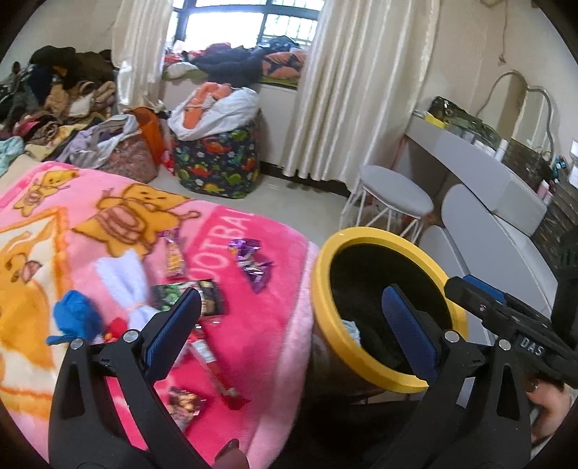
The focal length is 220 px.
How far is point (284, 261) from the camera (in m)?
0.32
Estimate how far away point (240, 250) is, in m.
0.28
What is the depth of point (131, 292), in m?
0.18
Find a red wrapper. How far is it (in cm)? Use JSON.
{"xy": [217, 372], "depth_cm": 15.3}
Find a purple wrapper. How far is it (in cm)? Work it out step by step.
Position in the image: (251, 262)
Edges: (240, 238), (267, 283)
Apparent size = sqrt((267 - 240)**2 + (283 - 238)**2) = 52 px
Real size ~ 6.8 cm
Depth = focal length * real size / apparent size = 220 * 6.8 / 52 = 28.8 cm
